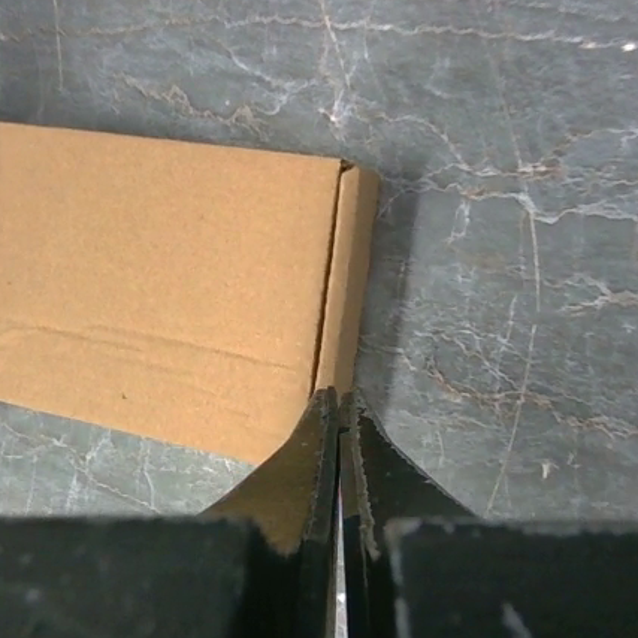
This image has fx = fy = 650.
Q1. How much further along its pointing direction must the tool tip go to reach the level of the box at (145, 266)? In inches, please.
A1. Roughly 1.6 inches

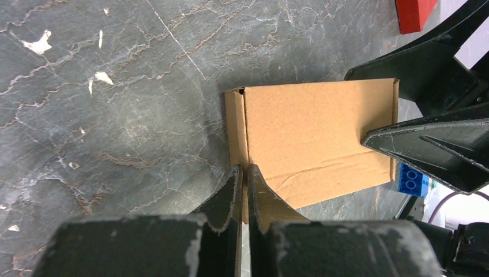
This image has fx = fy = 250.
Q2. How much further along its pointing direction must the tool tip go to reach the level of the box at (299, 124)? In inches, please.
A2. Roughly 1.1 inches

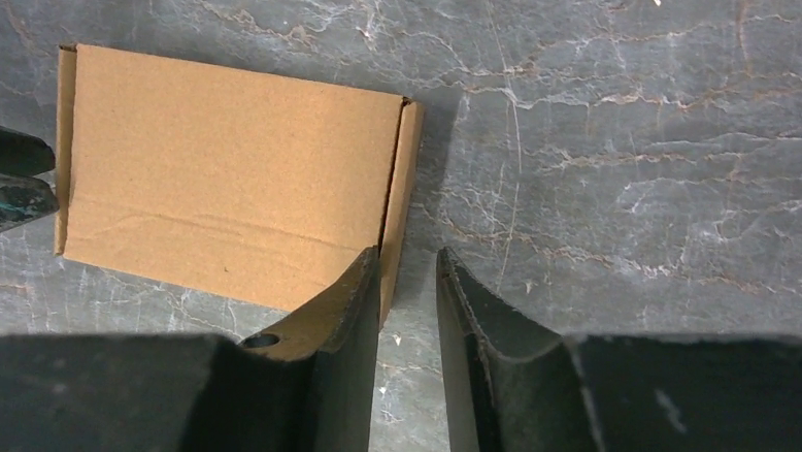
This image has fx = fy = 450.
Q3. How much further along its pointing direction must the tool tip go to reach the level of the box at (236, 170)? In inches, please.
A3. Roughly 1.1 inches

